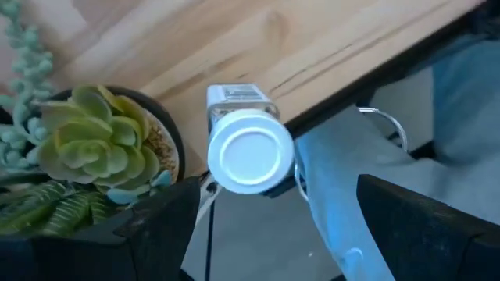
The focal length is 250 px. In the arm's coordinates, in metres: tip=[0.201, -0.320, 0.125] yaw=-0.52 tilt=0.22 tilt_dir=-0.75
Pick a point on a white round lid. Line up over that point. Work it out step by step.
White round lid: at (251, 147)
Spot straight below the gripper: (262, 163)
Error right in the picture ~ -0.005 m
Error up in the picture ~ 0.009 m
Picture right, in the arm's axes = (cos(yaw), sin(yaw)) = (cos(-0.52), sin(-0.52)) = (0.868, -0.497)
Picture up, in the arm's axes = (-sin(yaw), cos(yaw)) = (0.497, 0.868)
Move = error right * picture right + error up * picture up = -0.005 * (0.868, -0.497) + 0.009 * (0.497, 0.868) = (0.000, 0.010) m
Goal = tip + move = (0.201, -0.320) + (0.000, 0.010) = (0.201, -0.310) m
Distance to move = sqrt(0.000**2 + 0.010**2) = 0.010 m
Lined up before the move (within 0.02 m)? 0.010 < 0.02, so yes
